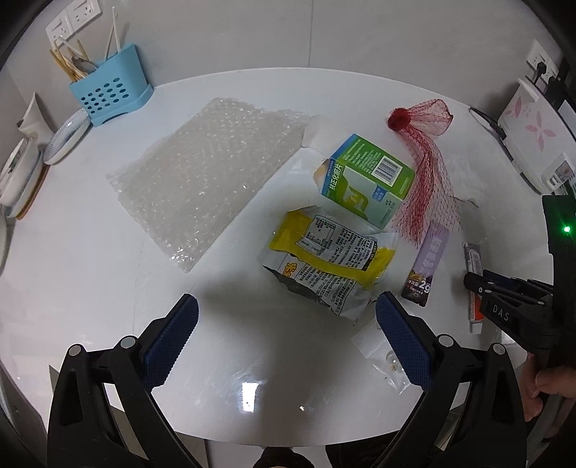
Q: Report the depth value at the green carton. I need it in millimetres. No need to be exact. Digits only.
A: 175
Q: checking depth order, the spot at (406, 273) or the spot at (440, 122) nearer the camera?
A: spot at (406, 273)
Q: Where in the image can you see the purple sachet?
A: (428, 263)
Q: Point to a crumpled yellow snack bag.
A: (331, 259)
Q: Of the two, the spot at (177, 377) and the spot at (400, 208), which one is farther back?
A: spot at (400, 208)
